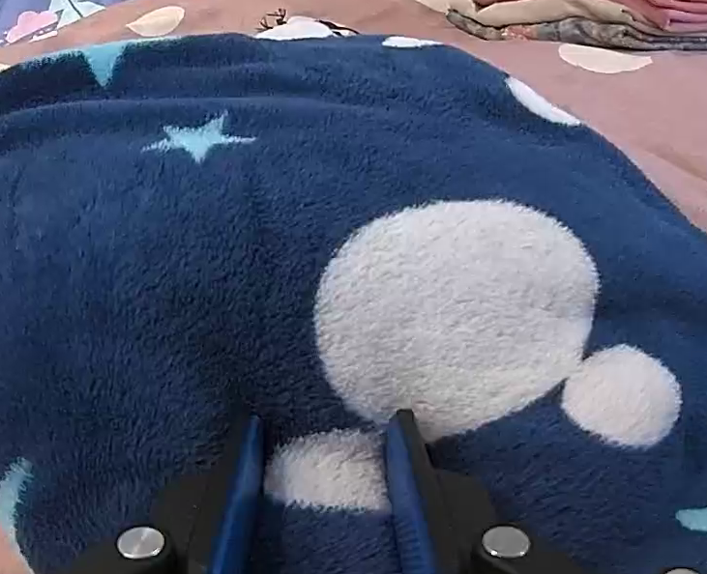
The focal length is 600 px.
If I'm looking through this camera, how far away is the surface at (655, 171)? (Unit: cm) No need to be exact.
roughly 26 centimeters

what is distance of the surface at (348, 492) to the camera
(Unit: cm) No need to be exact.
roughly 11 centimeters

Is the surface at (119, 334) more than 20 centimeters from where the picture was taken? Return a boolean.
false

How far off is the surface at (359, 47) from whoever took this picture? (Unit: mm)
roughly 209 millimeters

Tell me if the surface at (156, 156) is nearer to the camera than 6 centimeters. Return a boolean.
false

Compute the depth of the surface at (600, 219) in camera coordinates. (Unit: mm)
roughly 152 millimeters

